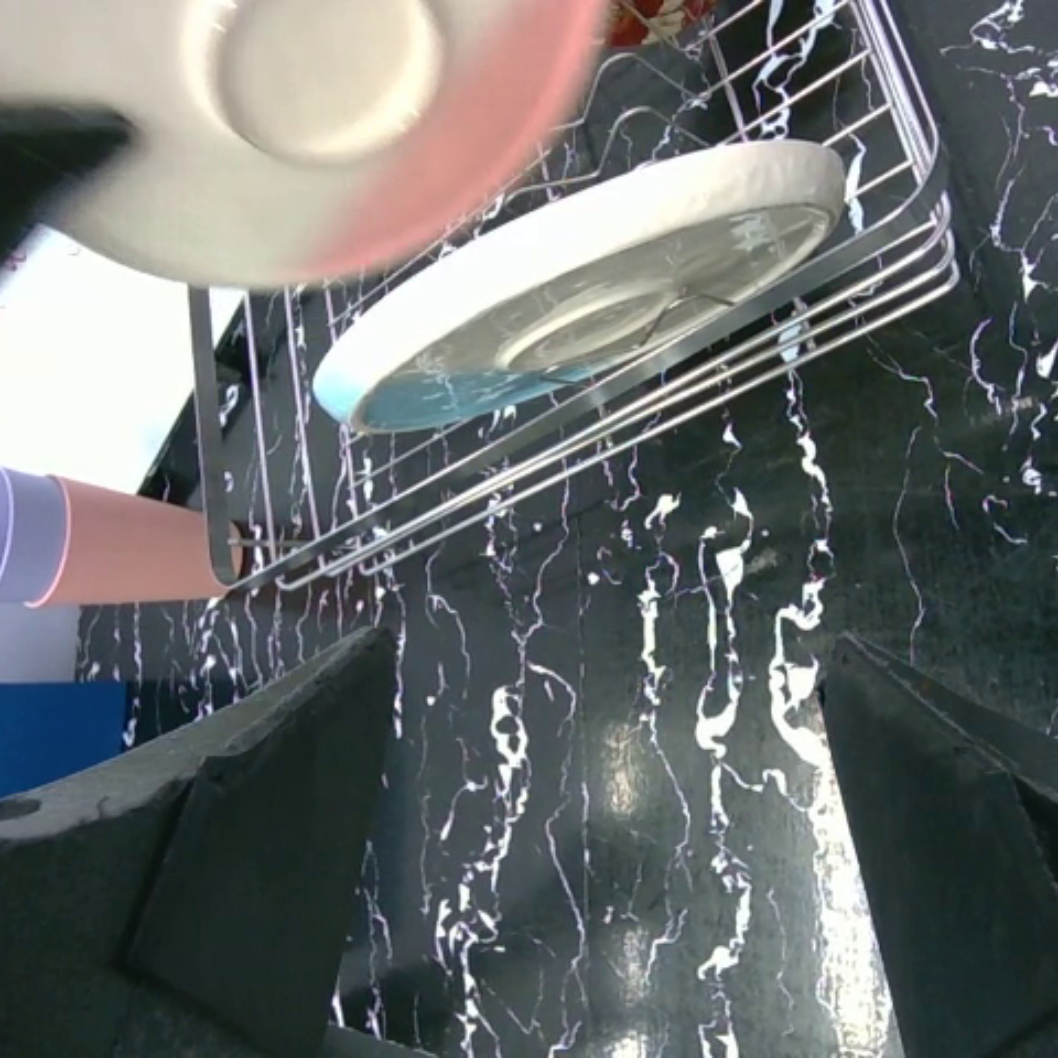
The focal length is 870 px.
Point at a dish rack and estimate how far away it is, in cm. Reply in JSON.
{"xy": [818, 71], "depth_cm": 40.7}
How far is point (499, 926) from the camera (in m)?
0.461
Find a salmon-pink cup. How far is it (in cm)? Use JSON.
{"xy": [45, 541], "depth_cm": 52.6}
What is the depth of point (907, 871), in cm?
10.6
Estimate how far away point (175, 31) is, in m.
0.231
